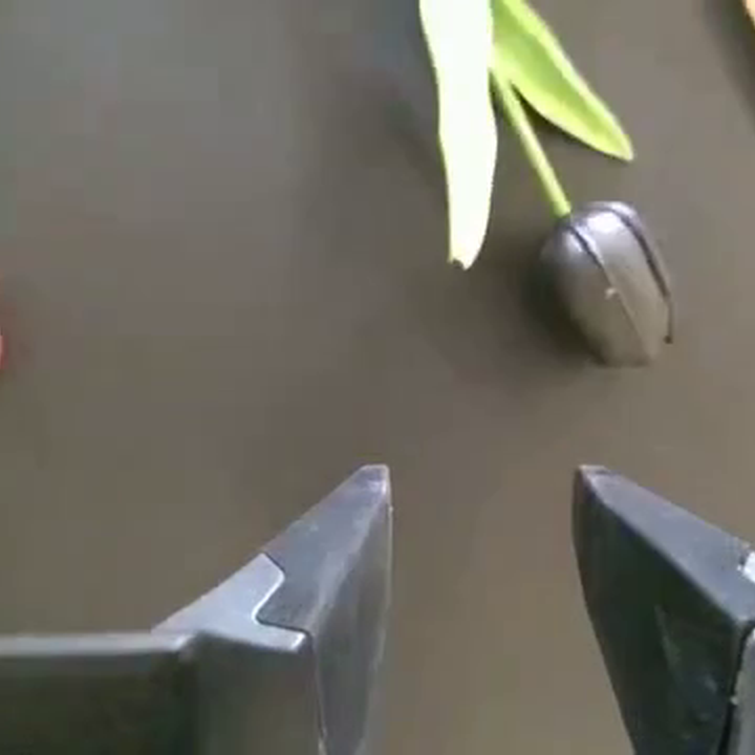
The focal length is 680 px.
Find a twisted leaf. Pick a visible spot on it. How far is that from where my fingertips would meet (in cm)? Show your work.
Where the fingertips would meet: at (496, 495), depth ≈ 10.9 cm
Twisted leaf: at (533, 63), depth ≈ 19.2 cm
Ahead = object depth - fingertip depth = 19.2 - 10.9 = 8.3 cm
Right of the fingertips ≈ 1.9 cm
Down from the fingertips ≈ -10.7 cm
Total distance = √(ahead² + right² + down²) = √(8.3² + 1.9² + (-10.7)²) = 13.7 cm
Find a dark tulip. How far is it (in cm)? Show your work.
Location: (598, 254)
Edge pixels: (576, 210), (651, 360)
Size in the image = √((651 - 576)² + (360 - 210)²) = 168 px
True size ≈ 4.8 cm
Depth = focal length × true size / size in the image = 680 × 4.8 / 168 = 19.4 cm
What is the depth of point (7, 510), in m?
0.182
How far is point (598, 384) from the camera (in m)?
0.212
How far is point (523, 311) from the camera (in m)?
0.207
